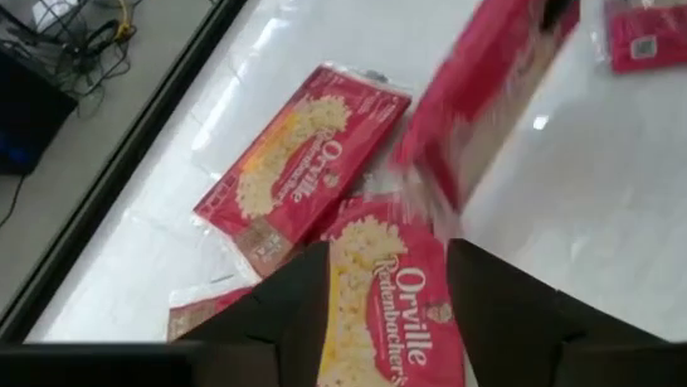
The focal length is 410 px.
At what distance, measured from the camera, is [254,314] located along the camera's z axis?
0.220 ft

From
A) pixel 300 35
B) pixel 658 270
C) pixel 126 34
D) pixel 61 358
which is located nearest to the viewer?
pixel 61 358

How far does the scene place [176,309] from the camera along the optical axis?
0.29m

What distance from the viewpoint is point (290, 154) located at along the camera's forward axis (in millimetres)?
305

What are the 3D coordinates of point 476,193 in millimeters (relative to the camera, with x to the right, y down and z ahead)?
(84, 0, 254)

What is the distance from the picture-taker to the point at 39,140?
197.5cm

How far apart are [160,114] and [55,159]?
75.86 inches

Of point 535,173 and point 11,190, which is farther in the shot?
point 11,190

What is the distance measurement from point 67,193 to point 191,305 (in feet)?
6.04

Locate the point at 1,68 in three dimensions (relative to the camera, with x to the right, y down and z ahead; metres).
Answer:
(-1.483, -0.541, 1.795)

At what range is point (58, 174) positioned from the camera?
186.3 centimetres

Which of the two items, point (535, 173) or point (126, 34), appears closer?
point (535, 173)

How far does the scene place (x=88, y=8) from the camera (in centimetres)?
268.4

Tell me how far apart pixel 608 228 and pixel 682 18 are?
0.14 m

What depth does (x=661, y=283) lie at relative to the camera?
0.20 m

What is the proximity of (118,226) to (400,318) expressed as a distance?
27.0 cm

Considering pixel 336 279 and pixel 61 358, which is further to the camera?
pixel 336 279

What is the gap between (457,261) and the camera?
0.324ft

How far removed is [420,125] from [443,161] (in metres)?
0.02

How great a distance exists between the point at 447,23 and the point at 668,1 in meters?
0.14

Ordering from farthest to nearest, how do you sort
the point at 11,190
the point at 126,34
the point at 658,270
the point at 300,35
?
the point at 126,34, the point at 11,190, the point at 300,35, the point at 658,270

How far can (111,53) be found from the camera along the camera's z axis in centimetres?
226.6

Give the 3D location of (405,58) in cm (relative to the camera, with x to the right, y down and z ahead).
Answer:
(5.0, -10.8, 32.5)
